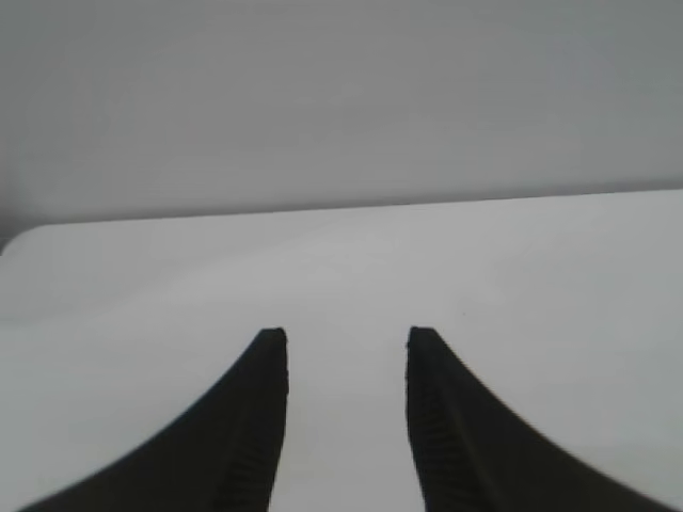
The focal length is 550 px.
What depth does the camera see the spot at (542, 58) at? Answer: 395 mm
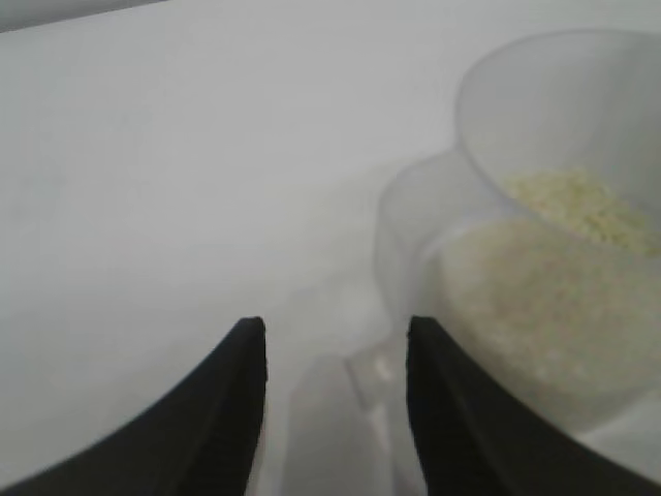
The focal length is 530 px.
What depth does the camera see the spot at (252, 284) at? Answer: 181 mm
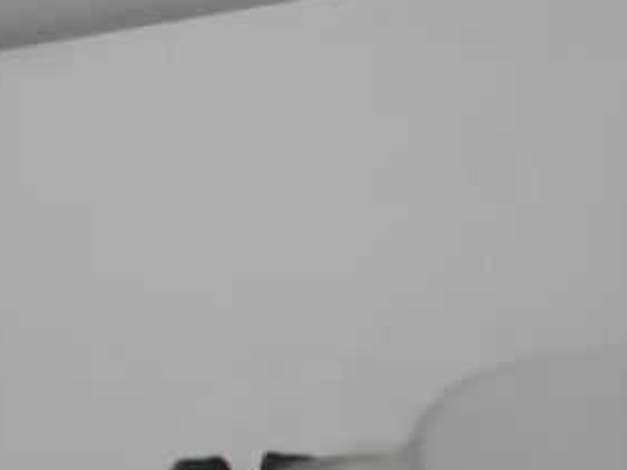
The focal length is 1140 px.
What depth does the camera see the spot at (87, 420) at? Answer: 232 mm
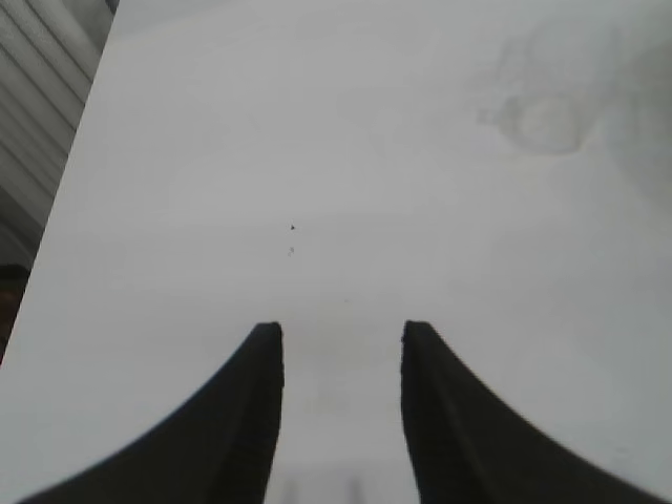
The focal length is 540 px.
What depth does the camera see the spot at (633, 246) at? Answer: 372 mm
